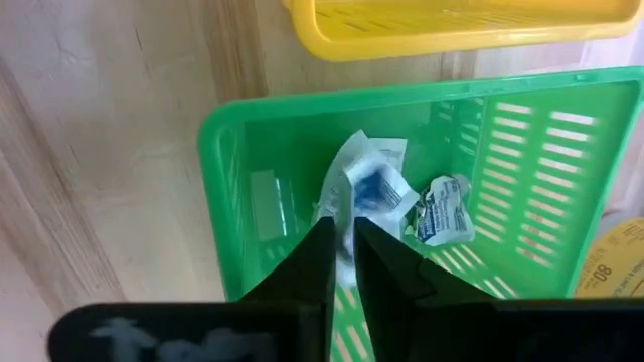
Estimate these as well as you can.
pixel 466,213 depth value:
179 millimeters.
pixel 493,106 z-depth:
162 millimeters.
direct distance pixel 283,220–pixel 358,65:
74 millimeters.
